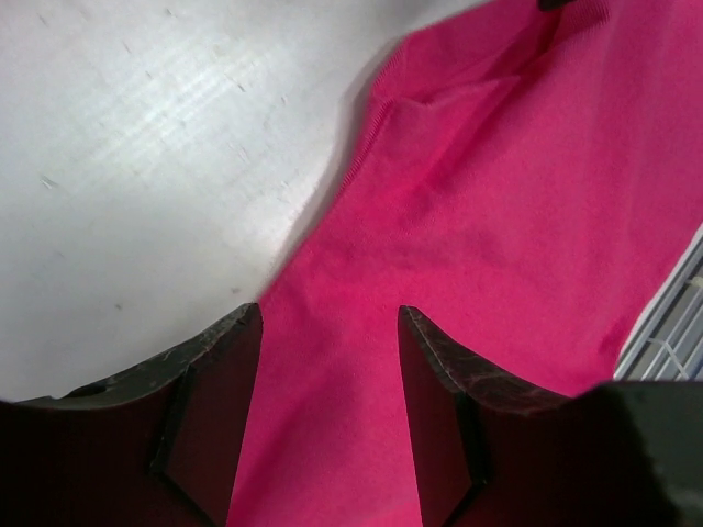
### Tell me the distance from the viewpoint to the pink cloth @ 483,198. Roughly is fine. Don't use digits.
twenty-two centimetres

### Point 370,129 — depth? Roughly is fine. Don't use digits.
twenty centimetres

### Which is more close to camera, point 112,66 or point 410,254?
point 112,66

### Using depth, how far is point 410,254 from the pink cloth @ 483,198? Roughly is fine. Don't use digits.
five centimetres

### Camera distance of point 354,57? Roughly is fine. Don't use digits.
twenty centimetres

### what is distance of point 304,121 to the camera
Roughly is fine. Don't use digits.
twenty centimetres

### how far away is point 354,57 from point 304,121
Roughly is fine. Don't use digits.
four centimetres

